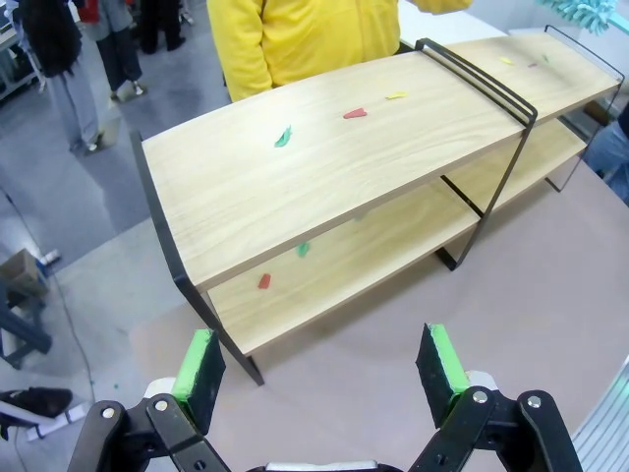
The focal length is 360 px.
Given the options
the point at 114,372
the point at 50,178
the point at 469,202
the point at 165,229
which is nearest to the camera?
the point at 165,229

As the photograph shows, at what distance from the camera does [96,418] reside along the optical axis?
0.08 m

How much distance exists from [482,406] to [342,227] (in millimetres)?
420

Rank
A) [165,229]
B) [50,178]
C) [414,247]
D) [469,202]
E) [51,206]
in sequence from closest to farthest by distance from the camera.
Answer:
[165,229], [414,247], [469,202], [51,206], [50,178]

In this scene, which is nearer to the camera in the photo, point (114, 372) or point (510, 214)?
point (510, 214)

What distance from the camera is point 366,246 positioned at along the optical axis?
48.5cm

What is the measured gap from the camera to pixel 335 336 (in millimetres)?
578

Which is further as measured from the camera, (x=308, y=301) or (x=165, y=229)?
(x=308, y=301)

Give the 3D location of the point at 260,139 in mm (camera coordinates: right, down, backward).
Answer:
(-53, -101, -341)

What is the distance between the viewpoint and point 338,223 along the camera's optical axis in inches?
11.68

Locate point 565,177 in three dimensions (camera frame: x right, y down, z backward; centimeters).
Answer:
(66.0, -16.8, -76.5)

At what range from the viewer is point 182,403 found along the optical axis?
0.329ft

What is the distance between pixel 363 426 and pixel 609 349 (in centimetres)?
53.0

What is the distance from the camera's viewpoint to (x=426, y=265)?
0.65 metres

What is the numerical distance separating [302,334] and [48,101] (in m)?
3.77

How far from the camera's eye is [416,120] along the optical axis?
0.36 metres

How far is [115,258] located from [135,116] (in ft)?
4.29

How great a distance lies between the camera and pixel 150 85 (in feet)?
8.71

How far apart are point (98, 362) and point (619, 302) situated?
191.7 cm

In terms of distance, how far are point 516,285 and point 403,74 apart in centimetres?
45.8

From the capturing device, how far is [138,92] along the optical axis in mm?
2542

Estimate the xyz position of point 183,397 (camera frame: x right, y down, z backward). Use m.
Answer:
(-0.042, 0.050, -0.102)

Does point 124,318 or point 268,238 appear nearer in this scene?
point 268,238
